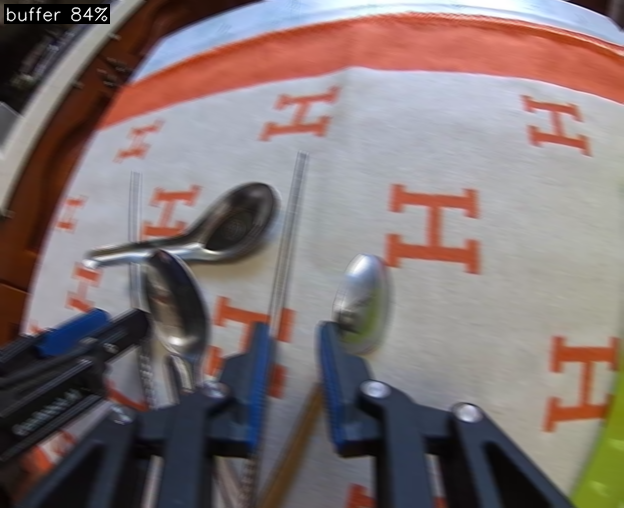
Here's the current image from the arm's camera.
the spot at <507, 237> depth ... 13 cm
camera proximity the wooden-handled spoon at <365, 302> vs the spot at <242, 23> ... the wooden-handled spoon at <365, 302>
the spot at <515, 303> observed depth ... 12 cm
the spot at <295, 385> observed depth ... 14 cm
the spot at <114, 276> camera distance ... 20 cm
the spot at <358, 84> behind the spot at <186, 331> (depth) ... 4 cm
